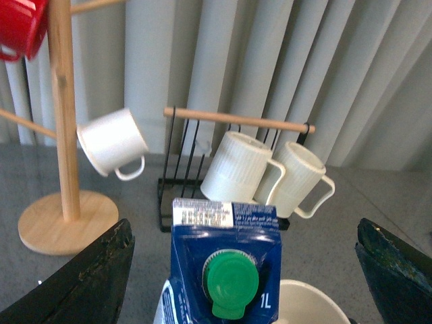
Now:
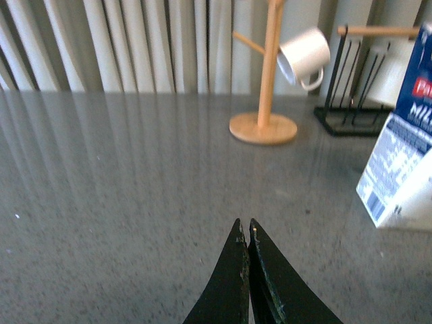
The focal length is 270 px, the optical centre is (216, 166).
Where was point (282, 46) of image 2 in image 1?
[80, 131]
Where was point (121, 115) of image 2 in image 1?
out of view
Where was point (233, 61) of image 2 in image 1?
hidden
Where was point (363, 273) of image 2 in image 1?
out of view
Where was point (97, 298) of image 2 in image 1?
out of view
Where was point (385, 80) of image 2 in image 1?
[215, 176]
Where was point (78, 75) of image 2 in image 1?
out of view
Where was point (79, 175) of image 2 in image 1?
out of view
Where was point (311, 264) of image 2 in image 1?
out of view
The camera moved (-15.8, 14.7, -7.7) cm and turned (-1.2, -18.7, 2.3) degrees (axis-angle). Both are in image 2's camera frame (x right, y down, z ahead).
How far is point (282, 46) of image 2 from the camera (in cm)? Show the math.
In image 1: (80, 131)
Lens distortion: small
Without the rotation = (80, 131) rotated by (1.2, 18.7, -2.3) degrees = (176, 132)
Disparity in x = 176 - 282 = -106 px
Pixels from centre = 176 - 216 = -40 px
Depth = (focal length * move right - pixels from centre * move ahead) / disparity = (270 * (-15.8) - (-40) * (-7.7)) / (-106) = (-4266 - 308) / (-106) = -4574 / (-106) = 43.2 cm
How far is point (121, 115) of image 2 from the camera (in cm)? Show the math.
In image 1: out of view, so can't triangulate
Depth by eye ~ 56.9 cm
